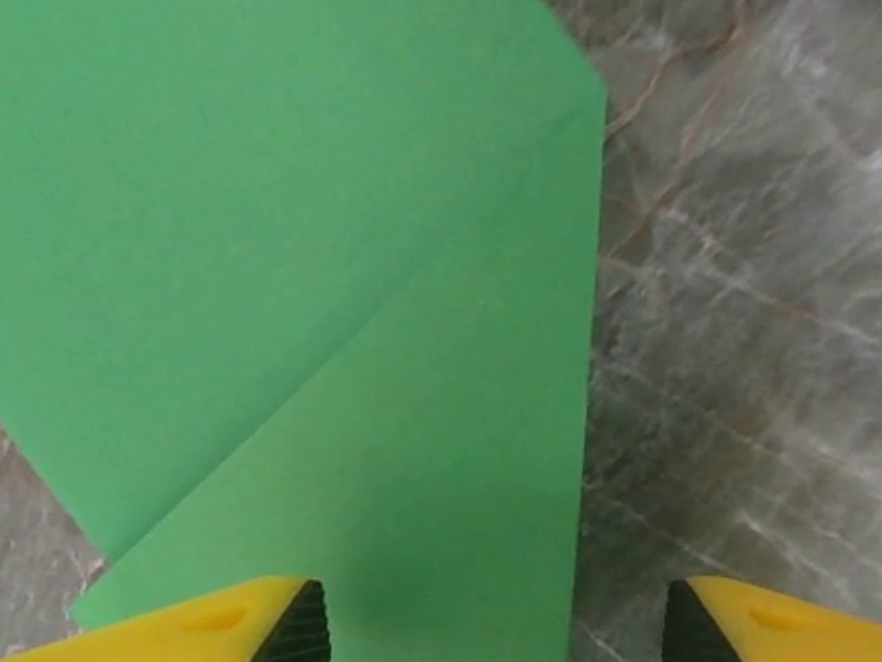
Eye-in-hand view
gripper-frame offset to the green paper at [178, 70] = left by 47 millimeters, up by 51 millimeters, forward by 54 millimeters
